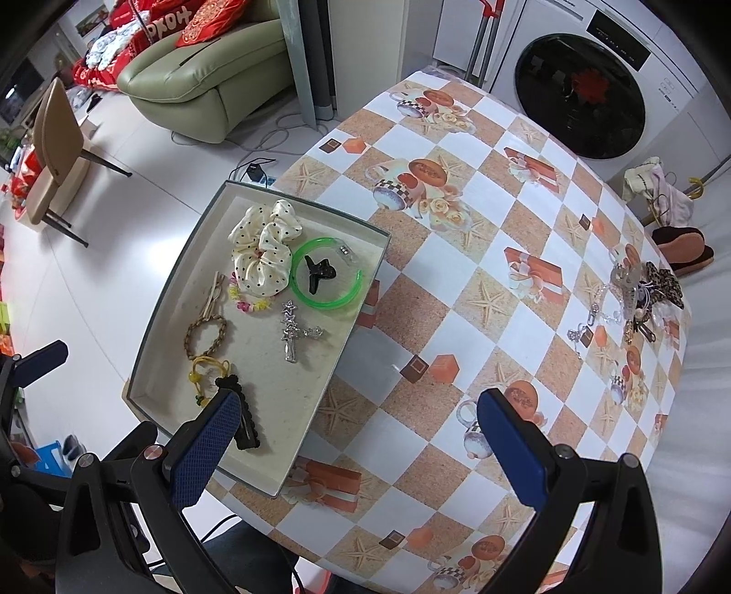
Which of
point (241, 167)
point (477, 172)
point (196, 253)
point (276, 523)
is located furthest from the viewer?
point (241, 167)

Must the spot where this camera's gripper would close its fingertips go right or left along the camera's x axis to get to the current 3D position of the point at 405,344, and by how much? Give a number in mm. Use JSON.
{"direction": "right", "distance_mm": 48}

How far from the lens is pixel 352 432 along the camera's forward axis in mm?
276

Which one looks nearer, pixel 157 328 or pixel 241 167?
pixel 157 328

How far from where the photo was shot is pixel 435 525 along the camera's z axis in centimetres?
25.2

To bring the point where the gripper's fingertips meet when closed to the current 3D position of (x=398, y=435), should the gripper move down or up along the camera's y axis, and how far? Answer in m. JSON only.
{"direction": "down", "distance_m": 0.094}

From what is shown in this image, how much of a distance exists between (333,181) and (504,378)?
31.5 cm

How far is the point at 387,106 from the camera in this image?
1.163 ft

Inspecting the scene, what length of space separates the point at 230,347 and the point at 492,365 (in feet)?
0.956

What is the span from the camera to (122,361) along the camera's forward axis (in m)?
0.868

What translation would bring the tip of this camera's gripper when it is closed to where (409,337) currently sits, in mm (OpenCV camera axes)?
(53, -10, 165)

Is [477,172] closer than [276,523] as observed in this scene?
No

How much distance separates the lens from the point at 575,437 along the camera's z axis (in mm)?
265

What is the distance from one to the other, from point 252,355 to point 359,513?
0.214m

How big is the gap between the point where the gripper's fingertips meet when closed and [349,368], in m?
0.161

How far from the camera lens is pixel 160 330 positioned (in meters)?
0.280

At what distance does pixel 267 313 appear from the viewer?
0.292 m

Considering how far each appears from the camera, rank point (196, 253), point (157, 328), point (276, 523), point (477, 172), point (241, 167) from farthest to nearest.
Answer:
point (241, 167) > point (477, 172) > point (196, 253) > point (157, 328) > point (276, 523)

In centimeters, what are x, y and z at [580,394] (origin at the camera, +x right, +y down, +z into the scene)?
(29.6, 11.0, 27.6)

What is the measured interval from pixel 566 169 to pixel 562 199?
0.078 meters

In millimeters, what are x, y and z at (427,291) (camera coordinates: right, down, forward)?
(76, -22, 303)

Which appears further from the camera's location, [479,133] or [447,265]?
[479,133]

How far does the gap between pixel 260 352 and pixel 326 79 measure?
3.507 feet

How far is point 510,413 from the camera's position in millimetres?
85

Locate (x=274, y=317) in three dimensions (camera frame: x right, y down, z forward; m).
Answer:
(-0.089, 0.005, 0.292)

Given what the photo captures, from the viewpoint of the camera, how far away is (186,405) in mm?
272

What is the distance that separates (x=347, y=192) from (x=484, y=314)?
21.9 centimetres
